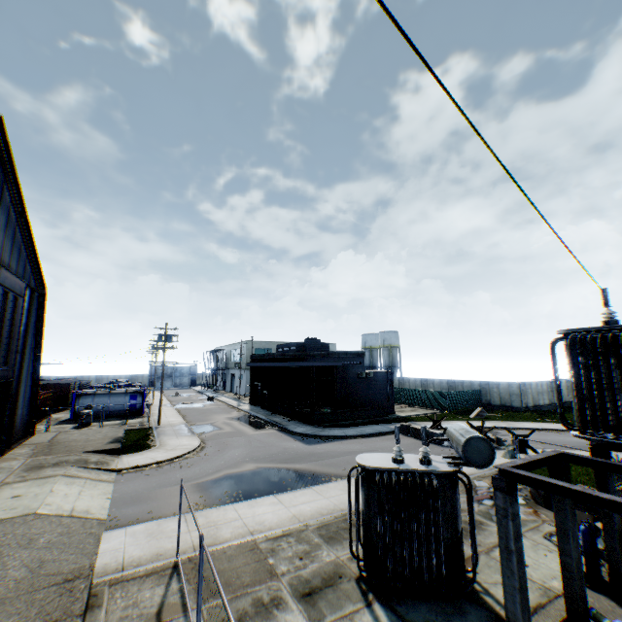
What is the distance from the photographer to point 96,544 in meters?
10.0

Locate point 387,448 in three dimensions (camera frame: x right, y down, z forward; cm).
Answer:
(541, 975, 2205)

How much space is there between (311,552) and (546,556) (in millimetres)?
7065

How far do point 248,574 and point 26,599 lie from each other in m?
5.03

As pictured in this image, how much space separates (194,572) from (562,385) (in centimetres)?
4915

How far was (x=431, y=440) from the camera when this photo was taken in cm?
931

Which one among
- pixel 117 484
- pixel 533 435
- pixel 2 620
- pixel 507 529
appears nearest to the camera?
pixel 507 529

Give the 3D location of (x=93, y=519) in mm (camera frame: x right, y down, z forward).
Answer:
(-8294, 7960, 11875)

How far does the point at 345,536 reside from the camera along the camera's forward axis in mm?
10453

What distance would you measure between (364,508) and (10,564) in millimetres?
9718

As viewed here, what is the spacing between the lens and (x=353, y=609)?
7352 millimetres

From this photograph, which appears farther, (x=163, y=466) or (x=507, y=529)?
(x=163, y=466)

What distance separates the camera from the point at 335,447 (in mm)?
22391

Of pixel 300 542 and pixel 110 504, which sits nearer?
pixel 300 542

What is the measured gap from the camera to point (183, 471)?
17.5 metres

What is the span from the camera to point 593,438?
306 inches

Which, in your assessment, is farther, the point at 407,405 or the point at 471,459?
the point at 407,405

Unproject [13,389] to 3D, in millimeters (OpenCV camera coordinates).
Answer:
(-18917, 4968, 19750)

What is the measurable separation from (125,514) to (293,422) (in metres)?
19.7

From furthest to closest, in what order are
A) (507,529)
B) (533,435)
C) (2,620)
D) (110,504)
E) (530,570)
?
(533,435) > (110,504) > (530,570) > (2,620) > (507,529)

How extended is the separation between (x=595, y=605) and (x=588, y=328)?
260 inches

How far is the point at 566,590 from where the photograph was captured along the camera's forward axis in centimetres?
686

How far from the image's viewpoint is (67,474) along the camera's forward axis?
15273mm
